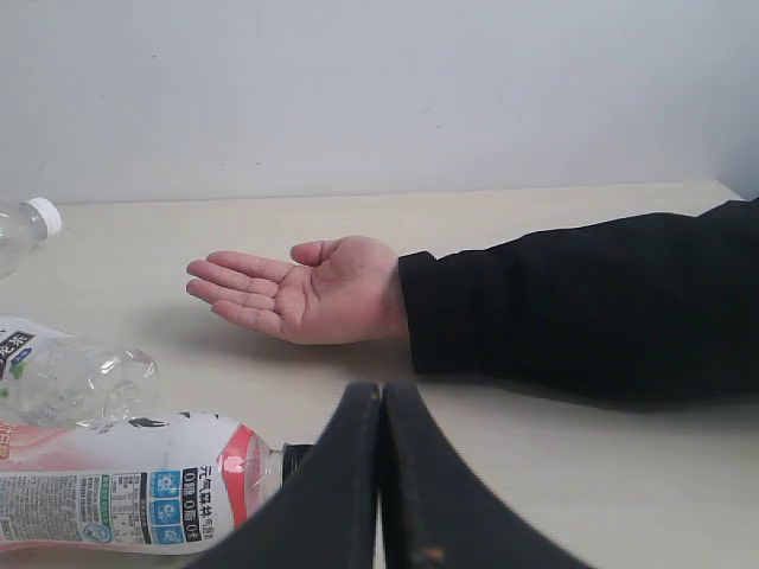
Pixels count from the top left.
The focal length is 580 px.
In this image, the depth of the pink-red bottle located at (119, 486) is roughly 24.8 cm.
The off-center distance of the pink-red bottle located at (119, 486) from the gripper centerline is 10.9 cm to the left.
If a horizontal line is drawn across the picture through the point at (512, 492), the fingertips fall above it.
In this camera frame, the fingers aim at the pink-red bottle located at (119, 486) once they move down.
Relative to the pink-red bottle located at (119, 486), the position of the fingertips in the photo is higher.
